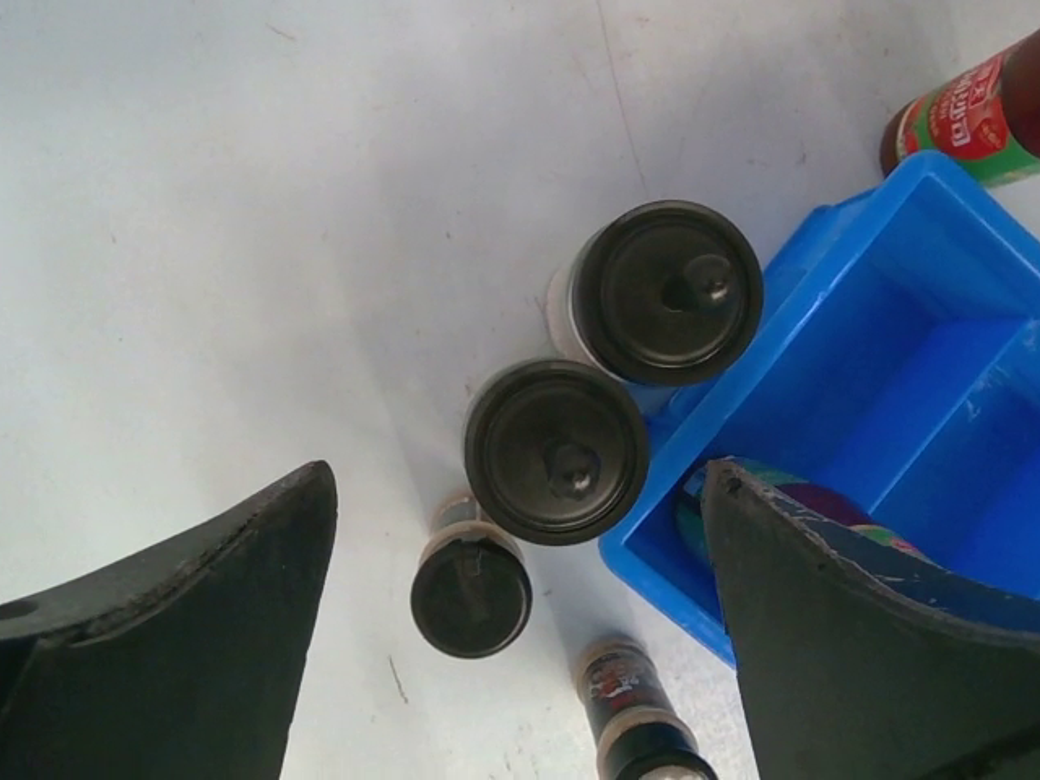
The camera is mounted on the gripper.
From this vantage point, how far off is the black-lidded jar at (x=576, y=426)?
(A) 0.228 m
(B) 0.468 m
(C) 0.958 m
(A)
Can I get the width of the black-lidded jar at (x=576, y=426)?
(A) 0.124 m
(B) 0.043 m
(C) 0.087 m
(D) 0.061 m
(D)
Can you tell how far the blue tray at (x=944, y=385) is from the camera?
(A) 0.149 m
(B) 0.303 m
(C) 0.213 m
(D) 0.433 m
(B)
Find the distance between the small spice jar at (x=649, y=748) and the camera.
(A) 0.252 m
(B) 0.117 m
(A)
